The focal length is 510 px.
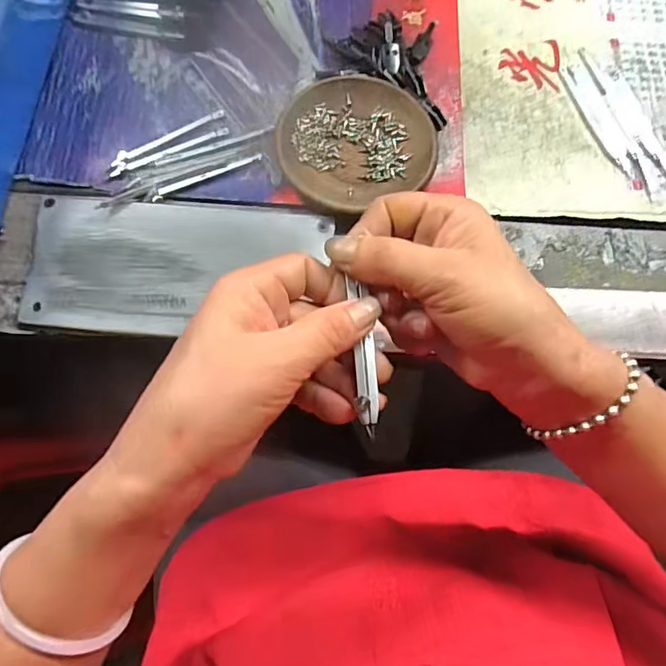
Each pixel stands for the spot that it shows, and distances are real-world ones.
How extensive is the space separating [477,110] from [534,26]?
100 millimetres

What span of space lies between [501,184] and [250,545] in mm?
325

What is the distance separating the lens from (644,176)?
1.244 feet

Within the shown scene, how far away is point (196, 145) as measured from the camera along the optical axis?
37.5 centimetres

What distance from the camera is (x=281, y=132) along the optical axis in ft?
1.197

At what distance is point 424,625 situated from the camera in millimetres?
306

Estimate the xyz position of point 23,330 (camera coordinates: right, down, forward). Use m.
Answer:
(-0.204, -0.002, 0.335)

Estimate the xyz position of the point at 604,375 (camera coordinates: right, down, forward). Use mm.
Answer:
(125, 19, 234)

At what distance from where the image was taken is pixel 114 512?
0.196 m

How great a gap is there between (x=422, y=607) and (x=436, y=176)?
295mm

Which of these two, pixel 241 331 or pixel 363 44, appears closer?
pixel 241 331

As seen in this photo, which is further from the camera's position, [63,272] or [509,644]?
[63,272]

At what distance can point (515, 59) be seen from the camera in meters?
0.410

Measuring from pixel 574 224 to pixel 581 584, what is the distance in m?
0.250

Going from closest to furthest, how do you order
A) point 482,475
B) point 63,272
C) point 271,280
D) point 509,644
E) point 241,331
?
point 241,331 → point 271,280 → point 509,644 → point 63,272 → point 482,475

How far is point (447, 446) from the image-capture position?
21.19 inches

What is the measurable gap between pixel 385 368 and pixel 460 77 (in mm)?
282

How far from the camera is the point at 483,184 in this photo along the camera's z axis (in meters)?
0.375

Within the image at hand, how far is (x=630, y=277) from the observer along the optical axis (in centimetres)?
36.0

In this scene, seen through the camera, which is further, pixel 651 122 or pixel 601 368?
pixel 651 122

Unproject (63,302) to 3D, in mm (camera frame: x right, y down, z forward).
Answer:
(-175, -20, 331)

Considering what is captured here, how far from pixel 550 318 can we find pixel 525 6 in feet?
1.118

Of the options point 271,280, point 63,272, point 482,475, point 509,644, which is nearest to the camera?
point 271,280
